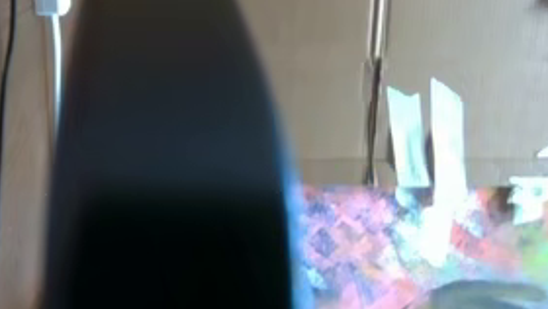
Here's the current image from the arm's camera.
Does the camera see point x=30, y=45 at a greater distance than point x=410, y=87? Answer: Nope.
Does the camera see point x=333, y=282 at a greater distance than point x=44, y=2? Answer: Yep.
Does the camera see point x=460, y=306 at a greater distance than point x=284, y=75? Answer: Yep.
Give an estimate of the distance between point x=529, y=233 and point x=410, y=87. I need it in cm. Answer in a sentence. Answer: The real-world distance between point x=529, y=233 and point x=410, y=87 is approximately 34.3 cm.
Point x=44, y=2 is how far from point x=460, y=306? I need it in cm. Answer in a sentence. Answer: Point x=460, y=306 and point x=44, y=2 are 95.7 cm apart.
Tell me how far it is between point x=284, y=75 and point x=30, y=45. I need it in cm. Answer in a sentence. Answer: The distance of point x=284, y=75 from point x=30, y=45 is about 54.5 cm.
